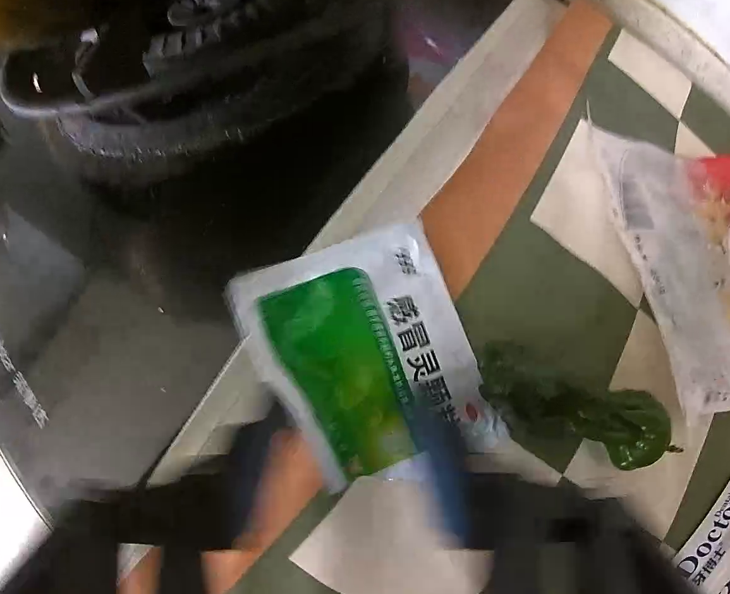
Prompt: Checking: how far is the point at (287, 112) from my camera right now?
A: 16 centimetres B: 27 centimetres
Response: A

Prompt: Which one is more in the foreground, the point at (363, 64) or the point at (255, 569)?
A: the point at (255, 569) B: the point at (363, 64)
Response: A

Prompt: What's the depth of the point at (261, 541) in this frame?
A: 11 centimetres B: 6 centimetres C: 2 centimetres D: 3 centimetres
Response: A

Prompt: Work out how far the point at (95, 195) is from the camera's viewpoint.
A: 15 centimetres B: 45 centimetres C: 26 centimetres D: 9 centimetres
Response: A

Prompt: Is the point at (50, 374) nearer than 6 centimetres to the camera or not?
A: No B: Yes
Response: A

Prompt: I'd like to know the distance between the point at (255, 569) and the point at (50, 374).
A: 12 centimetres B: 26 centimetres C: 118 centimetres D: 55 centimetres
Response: A

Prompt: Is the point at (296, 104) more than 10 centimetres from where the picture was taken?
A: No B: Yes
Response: B

